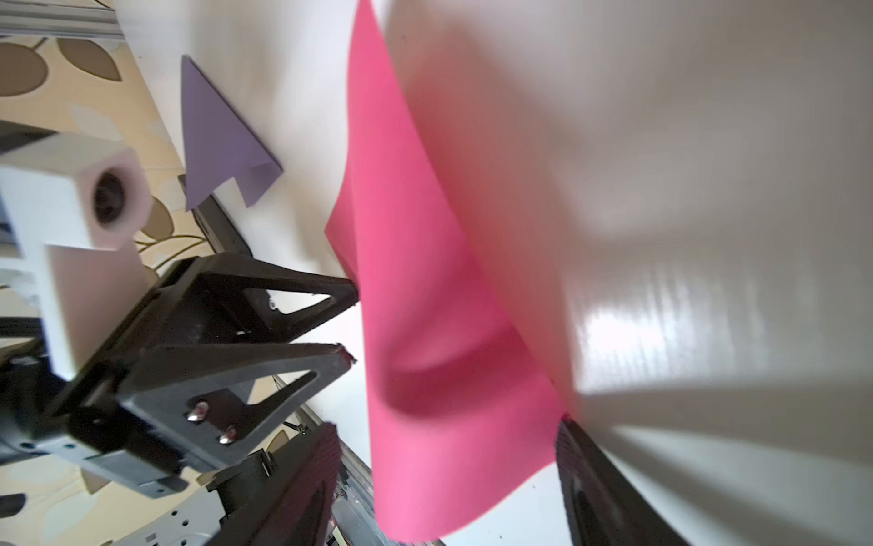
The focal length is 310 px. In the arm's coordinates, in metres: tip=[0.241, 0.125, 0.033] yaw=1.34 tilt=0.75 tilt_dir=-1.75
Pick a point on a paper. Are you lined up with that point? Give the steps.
Paper: at (225, 152)
Spot straight below the gripper: (498, 384)
Error right in the picture ≈ -0.235 m
Error up in the picture ≈ 0.053 m
Picture right, in the arm's axes = (cos(yaw), sin(yaw)) = (cos(1.34), sin(1.34)) = (0.229, 0.973)
Picture up, in the arm's axes = (-sin(yaw), cos(yaw)) = (-0.973, 0.229)
Move = error right · picture right + error up · picture up = -0.235 · (0.229, 0.973) + 0.053 · (-0.973, 0.229) = (-0.105, -0.217) m
Target = tip + move = (0.241, 0.125) + (-0.105, -0.217) = (0.136, -0.092) m
Distance to move = √((-0.105)² + (-0.217)²) = 0.241 m
Lined up (within 0.02 m)? 0.241 ≥ 0.02, so no
